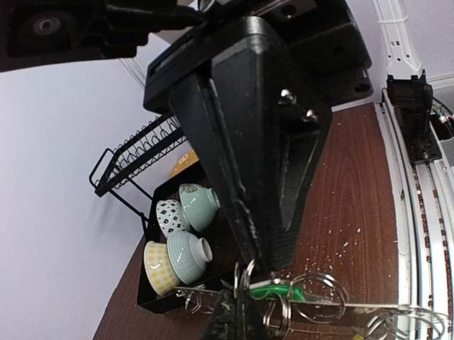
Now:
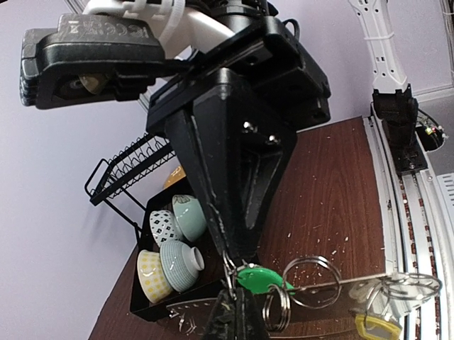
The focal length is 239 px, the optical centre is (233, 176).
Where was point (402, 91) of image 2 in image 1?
[418, 77]
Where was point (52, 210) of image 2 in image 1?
[58, 202]
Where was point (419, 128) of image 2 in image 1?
[433, 116]
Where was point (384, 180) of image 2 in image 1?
[396, 169]
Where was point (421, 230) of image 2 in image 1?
[435, 223]
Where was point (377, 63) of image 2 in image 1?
[392, 47]
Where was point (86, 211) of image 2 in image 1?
[92, 202]
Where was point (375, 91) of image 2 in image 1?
[389, 76]
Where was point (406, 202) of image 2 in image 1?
[420, 193]
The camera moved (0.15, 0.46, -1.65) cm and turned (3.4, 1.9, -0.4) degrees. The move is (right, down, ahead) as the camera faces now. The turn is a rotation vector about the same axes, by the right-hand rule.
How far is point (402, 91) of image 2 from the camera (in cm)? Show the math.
In image 1: (418, 77)
Lens distortion: too large to triangulate
Depth by eye: about 33.3 cm
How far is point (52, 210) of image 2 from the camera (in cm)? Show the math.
In image 1: (58, 202)
Lens distortion: too large to triangulate
Depth by eye: about 52.4 cm
